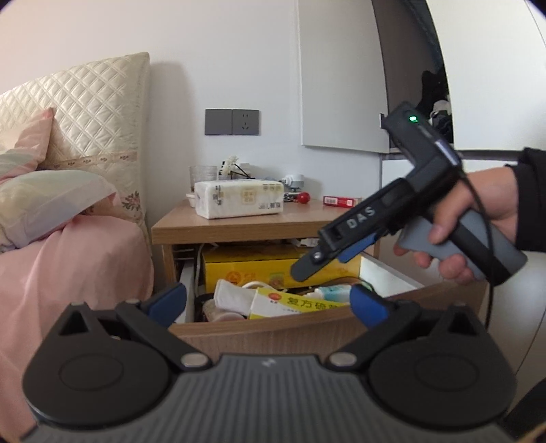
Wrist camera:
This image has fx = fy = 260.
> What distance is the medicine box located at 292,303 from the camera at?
around 27.8 cm
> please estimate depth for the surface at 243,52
around 67.7 cm
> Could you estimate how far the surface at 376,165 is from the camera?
around 85.7 cm
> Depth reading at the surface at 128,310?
around 8.1 cm
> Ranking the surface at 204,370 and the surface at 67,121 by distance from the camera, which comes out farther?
the surface at 67,121
